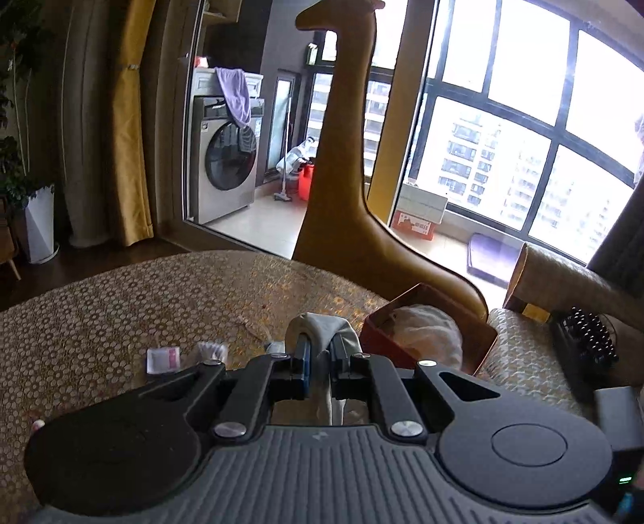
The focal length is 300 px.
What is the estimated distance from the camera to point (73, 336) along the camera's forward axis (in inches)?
14.02

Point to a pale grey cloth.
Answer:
(322, 327)

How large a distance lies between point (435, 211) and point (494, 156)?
0.722 metres

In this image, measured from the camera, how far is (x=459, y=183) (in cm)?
224.9

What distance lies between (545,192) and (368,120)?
1.626 meters

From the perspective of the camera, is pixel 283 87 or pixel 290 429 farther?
pixel 283 87

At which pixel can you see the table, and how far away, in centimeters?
(101, 315), 41.2 centimeters

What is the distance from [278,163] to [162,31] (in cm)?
162.4

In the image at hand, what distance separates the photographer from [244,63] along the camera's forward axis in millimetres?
1772

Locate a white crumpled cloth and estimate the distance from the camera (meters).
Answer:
(427,335), 0.437 meters

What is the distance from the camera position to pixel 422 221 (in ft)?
7.256

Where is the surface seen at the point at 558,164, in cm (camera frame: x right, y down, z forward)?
(194.2, -83.0, 174.6)

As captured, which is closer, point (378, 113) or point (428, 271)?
point (428, 271)

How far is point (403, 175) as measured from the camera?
1025 millimetres

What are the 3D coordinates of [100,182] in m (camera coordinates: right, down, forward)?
(-1.153, -0.447, 1.240)

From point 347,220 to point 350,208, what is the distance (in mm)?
35

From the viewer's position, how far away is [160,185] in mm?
1413

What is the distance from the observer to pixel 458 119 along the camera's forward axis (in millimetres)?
2014

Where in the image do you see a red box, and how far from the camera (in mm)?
(378, 343), 417 mm

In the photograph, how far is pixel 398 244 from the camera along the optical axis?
2.794ft

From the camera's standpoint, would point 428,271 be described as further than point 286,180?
No
